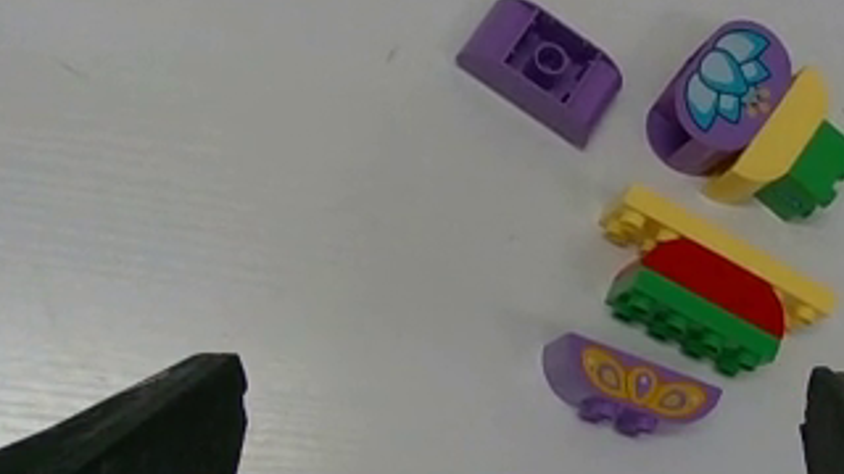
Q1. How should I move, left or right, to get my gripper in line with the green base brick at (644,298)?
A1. Right.

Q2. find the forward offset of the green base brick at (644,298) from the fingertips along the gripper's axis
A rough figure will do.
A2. 0.16 meters.

